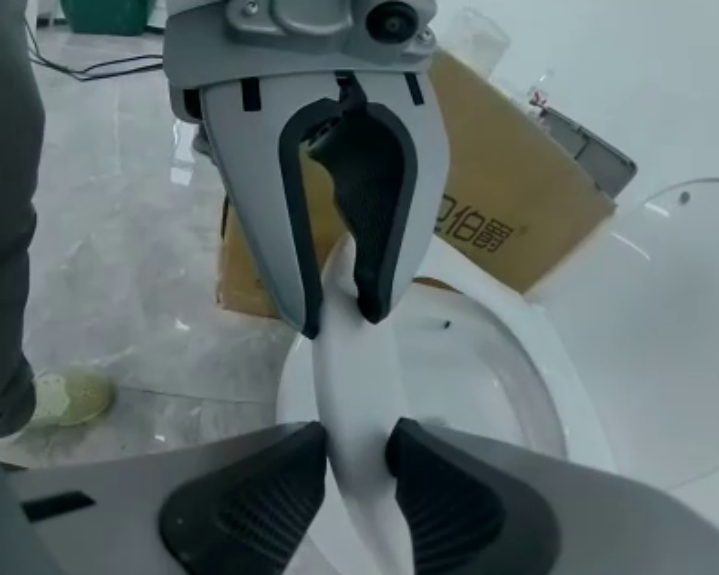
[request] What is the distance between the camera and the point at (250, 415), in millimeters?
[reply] about 592 mm
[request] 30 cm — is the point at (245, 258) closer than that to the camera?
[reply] no
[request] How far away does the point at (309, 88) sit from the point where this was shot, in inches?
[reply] about 4 in
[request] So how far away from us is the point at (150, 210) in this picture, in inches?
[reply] about 28 in
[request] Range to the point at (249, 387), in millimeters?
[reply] about 620 mm
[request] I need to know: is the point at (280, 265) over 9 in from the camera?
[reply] no
